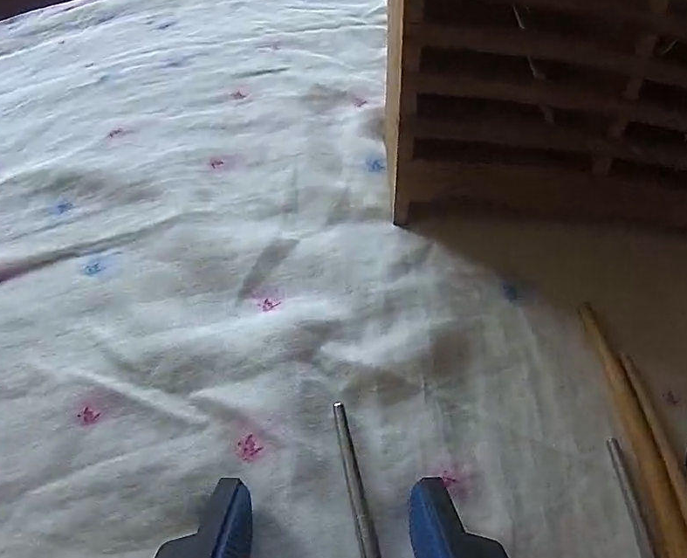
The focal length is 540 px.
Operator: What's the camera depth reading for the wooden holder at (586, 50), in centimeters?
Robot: around 13.0 centimetres
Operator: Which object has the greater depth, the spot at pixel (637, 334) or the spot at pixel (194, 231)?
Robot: the spot at pixel (194, 231)
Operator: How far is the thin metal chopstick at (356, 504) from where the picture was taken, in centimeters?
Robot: around 11.7 centimetres
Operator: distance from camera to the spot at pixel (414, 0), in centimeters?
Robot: around 12.4 centimetres
